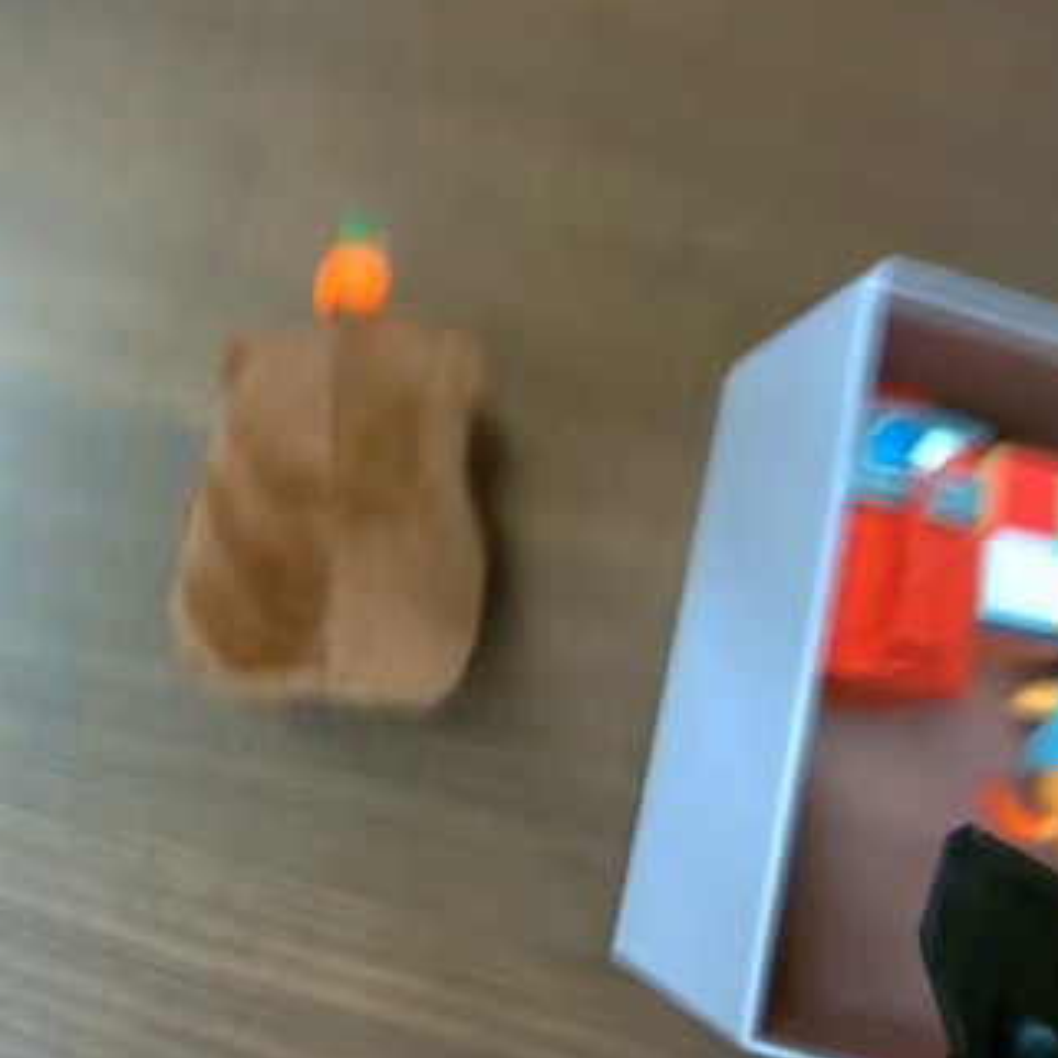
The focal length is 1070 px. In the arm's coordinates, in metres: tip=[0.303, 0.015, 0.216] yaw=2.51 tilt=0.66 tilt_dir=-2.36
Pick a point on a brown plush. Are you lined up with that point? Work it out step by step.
Brown plush: pixel (327, 598)
Spot straight below the gripper: (318, 767)
Offset right in the picture ≈ -0.002 m
Offset up in the picture ≈ 0.041 m
Picture right, in the arm's axes = (cos(yaw), sin(yaw)) = (cos(2.51), sin(2.51)) = (-0.807, 0.590)
Picture up, in the arm's axes = (-sin(yaw), cos(yaw)) = (-0.590, -0.807)
Move = offset right × picture right + offset up × picture up = -0.002 × (-0.807, 0.590) + 0.041 × (-0.590, -0.807) = (-0.023, -0.034) m
New position = tip + move = (0.303, 0.015) + (-0.023, -0.034) = (0.280, -0.019) m
Distance to move = √((-0.023)² + (-0.034)²) = 0.041 m
Lined up (within 0.02 m)? 0.041 ≥ 0.02, so no
